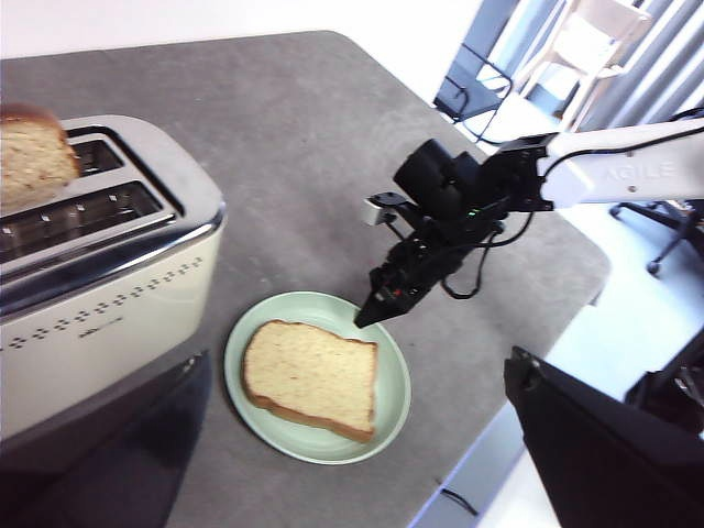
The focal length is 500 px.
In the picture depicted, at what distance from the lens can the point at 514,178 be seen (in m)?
0.47

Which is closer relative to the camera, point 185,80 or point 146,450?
point 146,450

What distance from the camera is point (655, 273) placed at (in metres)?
2.50

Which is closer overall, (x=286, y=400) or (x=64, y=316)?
(x=64, y=316)

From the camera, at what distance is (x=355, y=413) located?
19.95 inches

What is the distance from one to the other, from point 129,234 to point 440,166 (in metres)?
0.28

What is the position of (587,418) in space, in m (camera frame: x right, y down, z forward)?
(0.043, 0.029, 0.095)

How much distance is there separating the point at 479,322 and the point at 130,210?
480 mm

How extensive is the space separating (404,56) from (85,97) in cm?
101.5

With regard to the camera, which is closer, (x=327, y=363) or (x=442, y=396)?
(x=327, y=363)

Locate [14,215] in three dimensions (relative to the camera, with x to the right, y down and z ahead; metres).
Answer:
(-0.235, -0.034, 0.341)

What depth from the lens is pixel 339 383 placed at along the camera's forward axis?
52.4 centimetres

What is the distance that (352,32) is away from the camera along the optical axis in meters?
1.24

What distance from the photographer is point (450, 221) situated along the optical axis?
499 millimetres

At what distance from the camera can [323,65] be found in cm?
104.1

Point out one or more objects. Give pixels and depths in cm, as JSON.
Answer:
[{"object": "plate", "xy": [237, 364], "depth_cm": 51.1}, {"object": "toaster", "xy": [100, 286], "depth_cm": 33.6}, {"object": "bread", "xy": [310, 375], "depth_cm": 51.8}]

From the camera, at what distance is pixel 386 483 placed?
19.89 inches

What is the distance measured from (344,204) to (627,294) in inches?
78.77
